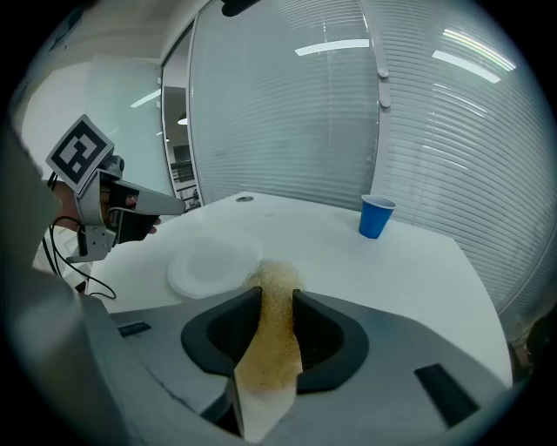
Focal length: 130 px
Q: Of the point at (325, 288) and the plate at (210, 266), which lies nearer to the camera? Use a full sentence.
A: Between the point at (325, 288) and the plate at (210, 266), the lens is nearest to the point at (325, 288).
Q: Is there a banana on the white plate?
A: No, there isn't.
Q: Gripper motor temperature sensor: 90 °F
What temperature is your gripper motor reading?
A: 90 °F
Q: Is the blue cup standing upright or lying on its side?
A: The blue cup is standing upright.
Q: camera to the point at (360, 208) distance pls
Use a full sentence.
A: The depth of the point at (360, 208) is 401 millimeters.
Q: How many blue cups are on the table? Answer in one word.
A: One
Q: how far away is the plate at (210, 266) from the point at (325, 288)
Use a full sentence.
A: The estimated distance from the plate at (210, 266) to the point at (325, 288) is 175 millimeters.
